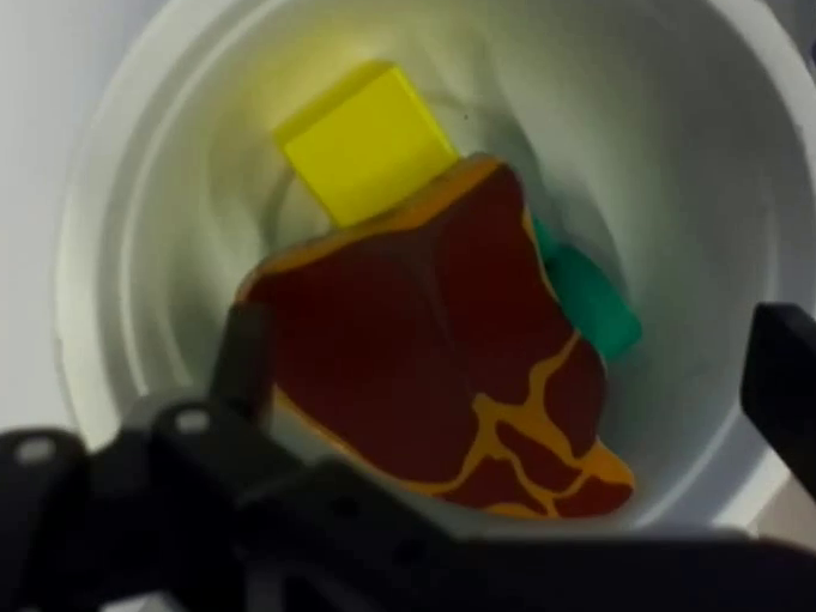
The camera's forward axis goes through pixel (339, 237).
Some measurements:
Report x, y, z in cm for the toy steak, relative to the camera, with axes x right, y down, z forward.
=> [1.3, 2.2, 17.9]
